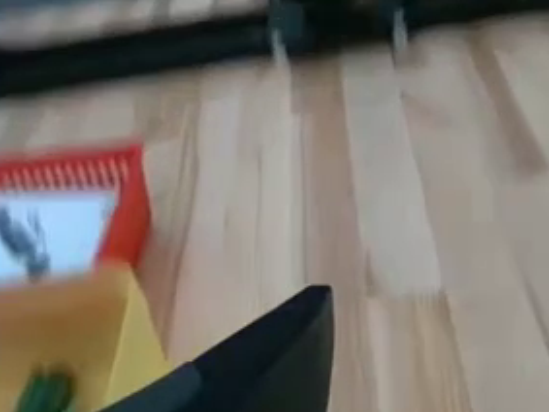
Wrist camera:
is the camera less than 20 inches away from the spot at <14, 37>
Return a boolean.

false

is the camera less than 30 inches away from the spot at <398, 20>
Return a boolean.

true

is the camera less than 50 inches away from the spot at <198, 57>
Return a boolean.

true

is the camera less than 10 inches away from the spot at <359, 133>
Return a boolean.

false

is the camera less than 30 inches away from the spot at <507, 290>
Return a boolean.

true

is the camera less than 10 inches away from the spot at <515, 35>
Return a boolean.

false

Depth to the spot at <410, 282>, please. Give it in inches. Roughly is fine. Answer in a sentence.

The depth is 14 inches.

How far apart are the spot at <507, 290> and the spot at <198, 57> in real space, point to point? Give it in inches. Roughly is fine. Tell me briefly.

15 inches or so.

